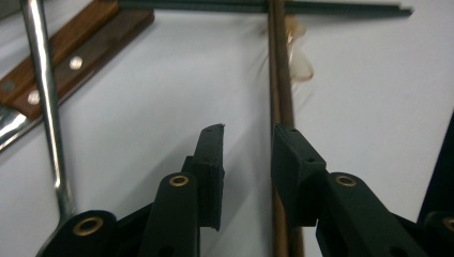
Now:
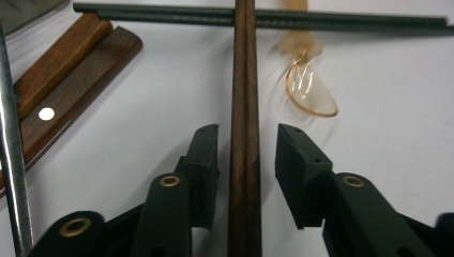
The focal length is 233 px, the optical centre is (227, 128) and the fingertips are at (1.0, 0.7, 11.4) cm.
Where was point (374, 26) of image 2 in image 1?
[345, 9]
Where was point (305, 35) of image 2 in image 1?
[290, 18]
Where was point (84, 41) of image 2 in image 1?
[106, 10]
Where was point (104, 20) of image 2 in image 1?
out of view
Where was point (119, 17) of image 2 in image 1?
out of view
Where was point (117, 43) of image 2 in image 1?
[134, 13]
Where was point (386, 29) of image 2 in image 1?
[354, 11]
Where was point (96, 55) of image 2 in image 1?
[116, 22]
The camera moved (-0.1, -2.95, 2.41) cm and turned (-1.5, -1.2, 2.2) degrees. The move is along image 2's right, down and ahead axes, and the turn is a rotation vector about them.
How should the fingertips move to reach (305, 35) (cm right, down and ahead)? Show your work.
Match in image 1: (290, 18)
Lens distortion: small
With the camera's turn undone = (290, 18) rotated by (1.5, 1.2, -2.2) degrees = (292, 7)
Parallax in y = 7 - 35 = -28 px
Pixels from centre = 7 - 128 = -121 px
Depth = (focal length * move down - pixels from centre * move ahead) / parallax = (233 * (-2.95) - (-121) * 2.41) / (-28) = (-687.35 - (-291.61)) / (-28) = -395.74 / (-28) = 14.1 cm
Right of the camera = (x - centre x) * depth / focal length = (305 - 227) * 14.1 / 233 = 4.7 cm
Down from the camera = (y - centre y) * depth / focal length = (35 - 128) * 14.1 / 233 = -5.6 cm
Offset = (right, down, depth) - fingertips = (4.7, -5.6, 14.1) - (1.0, 0.7, 11.4) = (3.7, -6.3, 2.7) cm
Would closing now pinch that exact spot? no
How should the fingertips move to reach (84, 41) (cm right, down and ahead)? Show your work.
Match in image 1: (106, 10)
Lens distortion: small
With the camera's turn undone = (106, 10) rotated by (1.5, 1.2, -2.2) degrees = (106, 8)
Parallax in y = 8 - 41 = -33 px
Pixels from centre = 8 - 128 = -120 px
Depth = (focal length * move down - pixels from centre * move ahead) / parallax = (233 * (-2.95) - (-120) * 2.41) / (-33) = (-687.35 - (-289.2)) / (-33) = -398.15 / (-33) = 12.1 cm
Right of the camera = (x - centre x) * depth / focal length = (84 - 227) * 12.1 / 233 = -7.4 cm
Down from the camera = (y - centre y) * depth / focal length = (41 - 128) * 12.1 / 233 = -4.5 cm
Offset = (right, down, depth) - fingertips = (-7.4, -4.5, 12.1) - (1.0, 0.7, 11.4) = (-8.4, -5.2, 0.7) cm
Would closing now pinch that exact spot? no
